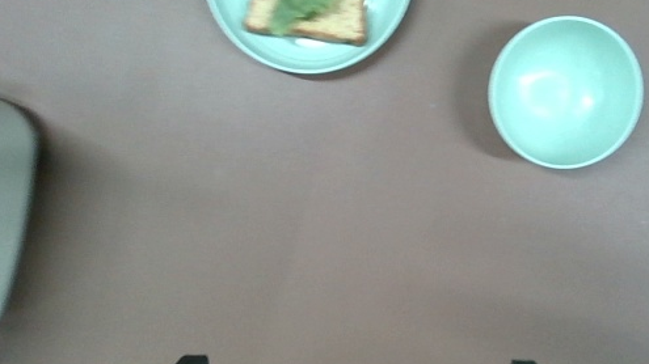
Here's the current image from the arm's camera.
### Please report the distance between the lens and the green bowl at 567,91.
The depth is 19.5 inches.

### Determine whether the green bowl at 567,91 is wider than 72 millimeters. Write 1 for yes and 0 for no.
1

